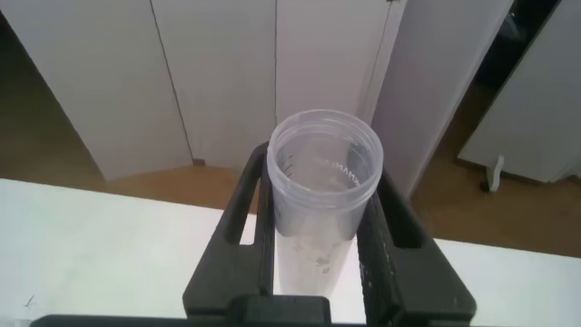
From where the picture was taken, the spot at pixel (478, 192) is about 135 cm away.
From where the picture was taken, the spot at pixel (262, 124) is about 120 cm away.
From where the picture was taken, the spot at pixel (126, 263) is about 34 cm away.
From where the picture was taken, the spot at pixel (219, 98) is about 114 cm away.
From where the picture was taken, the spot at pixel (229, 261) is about 7 cm away.
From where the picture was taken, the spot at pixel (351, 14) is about 66 cm away.
